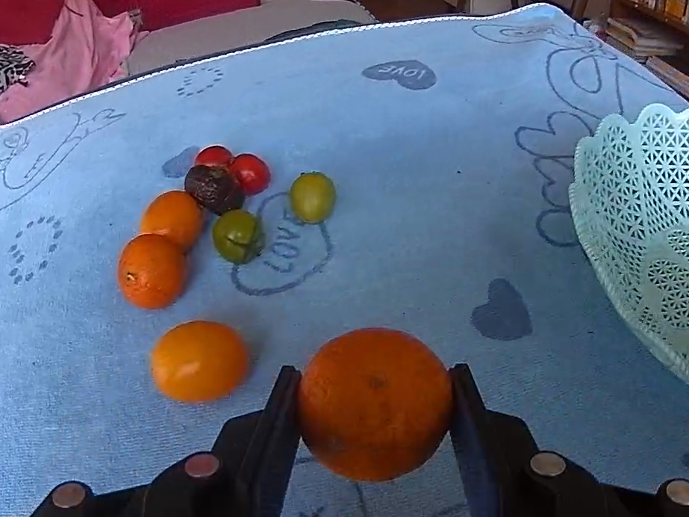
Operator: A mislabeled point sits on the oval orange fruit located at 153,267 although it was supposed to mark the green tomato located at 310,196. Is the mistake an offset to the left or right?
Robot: Left
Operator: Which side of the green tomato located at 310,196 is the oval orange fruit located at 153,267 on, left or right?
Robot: Left
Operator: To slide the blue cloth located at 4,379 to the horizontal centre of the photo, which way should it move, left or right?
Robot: Right
